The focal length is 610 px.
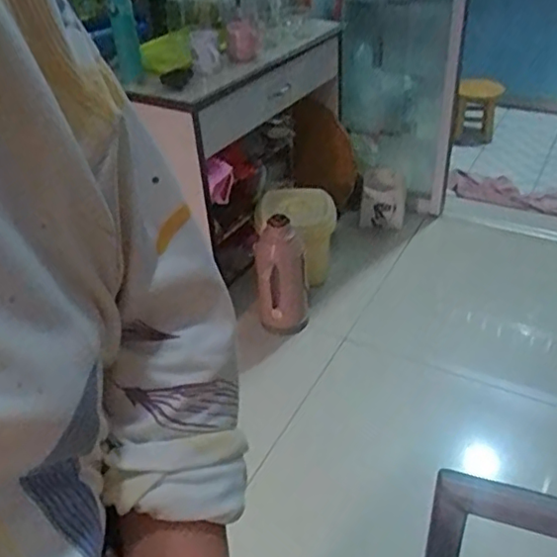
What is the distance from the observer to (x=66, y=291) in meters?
0.282

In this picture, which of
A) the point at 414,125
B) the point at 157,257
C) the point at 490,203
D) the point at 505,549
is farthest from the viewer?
the point at 490,203

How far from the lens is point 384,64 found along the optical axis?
193.0 cm

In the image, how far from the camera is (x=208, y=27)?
167.2cm

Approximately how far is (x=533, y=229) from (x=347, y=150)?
0.830 m

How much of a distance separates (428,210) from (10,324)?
6.925ft

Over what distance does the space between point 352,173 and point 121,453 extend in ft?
6.009

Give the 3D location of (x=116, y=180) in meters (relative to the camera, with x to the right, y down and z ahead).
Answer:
(-0.073, -0.044, 0.273)

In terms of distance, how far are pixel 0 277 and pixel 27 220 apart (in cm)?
3.1

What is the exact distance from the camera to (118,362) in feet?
1.115

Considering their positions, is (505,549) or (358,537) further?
(358,537)

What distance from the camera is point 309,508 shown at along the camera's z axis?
217.3cm

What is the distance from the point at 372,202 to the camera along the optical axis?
2103mm

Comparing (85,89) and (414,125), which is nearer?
(85,89)

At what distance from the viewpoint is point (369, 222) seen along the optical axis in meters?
2.097

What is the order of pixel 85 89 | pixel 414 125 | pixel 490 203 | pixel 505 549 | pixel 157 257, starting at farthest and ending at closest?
pixel 490 203, pixel 414 125, pixel 505 549, pixel 157 257, pixel 85 89

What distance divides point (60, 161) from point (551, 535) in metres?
0.434

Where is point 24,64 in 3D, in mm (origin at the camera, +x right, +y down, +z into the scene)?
(-97, -82, 234)

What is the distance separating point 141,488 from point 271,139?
5.326 feet

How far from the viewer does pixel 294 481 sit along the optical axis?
2204 millimetres

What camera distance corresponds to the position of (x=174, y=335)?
33.7 cm

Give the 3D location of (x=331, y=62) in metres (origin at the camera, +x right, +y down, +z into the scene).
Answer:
(0.155, -0.625, 1.764)

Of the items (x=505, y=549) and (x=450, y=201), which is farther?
(x=450, y=201)
